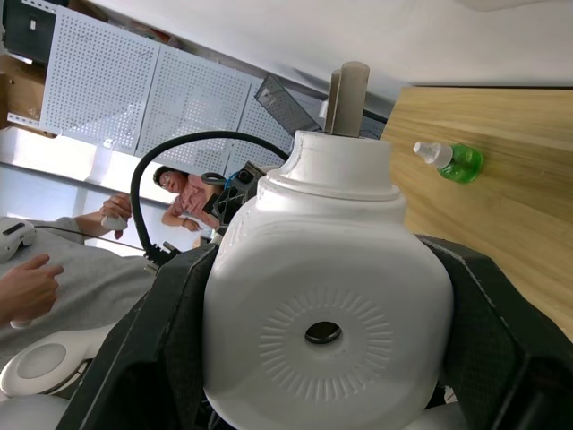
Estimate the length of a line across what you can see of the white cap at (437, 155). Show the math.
Real size ≈ 4.0 cm
Endpoints: (416, 154), (452, 156)
Size in the image = √((452 − 416)² + (156 − 154)²) = 36 px
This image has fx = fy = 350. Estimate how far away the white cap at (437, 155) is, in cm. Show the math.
Depth = focal length × real size / size in the image = 350 × 4.0 / 36 = 38.9 cm
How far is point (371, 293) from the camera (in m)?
0.073
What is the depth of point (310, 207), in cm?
7.5
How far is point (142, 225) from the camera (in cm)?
22.0
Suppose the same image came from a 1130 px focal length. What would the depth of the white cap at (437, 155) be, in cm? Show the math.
Depth = focal length × real size / size in the image = 1130 × 4.0 / 36 = 125.6 cm
